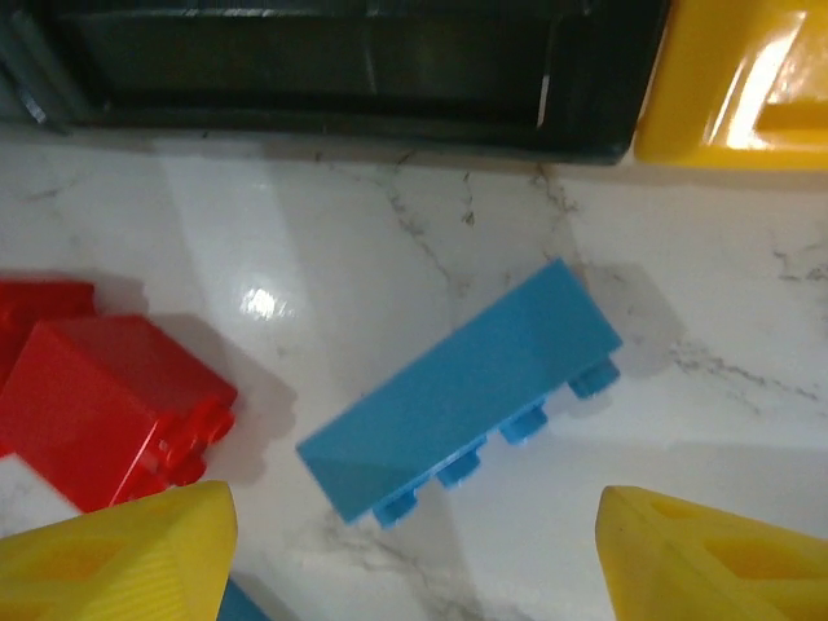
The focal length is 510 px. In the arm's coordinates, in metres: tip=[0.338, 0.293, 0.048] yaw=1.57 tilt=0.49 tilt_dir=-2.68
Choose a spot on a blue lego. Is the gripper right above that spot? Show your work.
Blue lego: pixel (466, 390)
Going straight down, the gripper lands at: (423, 501)
Offset right in the picture ~ 0.009 m
Offset up in the picture ~ 0.022 m
Picture right, in the arm's axes = (cos(yaw), sin(yaw)) = (cos(1.57), sin(1.57)) = (0.001, 1.000)
Picture up, in the arm's axes = (-sin(yaw), cos(yaw)) = (-1.000, 0.001)
Move = offset right * picture right + offset up * picture up = 0.009 * (0.001, 1.000) + 0.022 * (-1.000, 0.001) = (-0.022, 0.009) m
New position = tip + move = (0.338, 0.293) + (-0.022, 0.009) = (0.316, 0.302) m
Distance to move = sqrt((-0.022)**2 + 0.009**2) = 0.024 m
Lined up (within 0.02 m)? 0.024 >= 0.02, so no
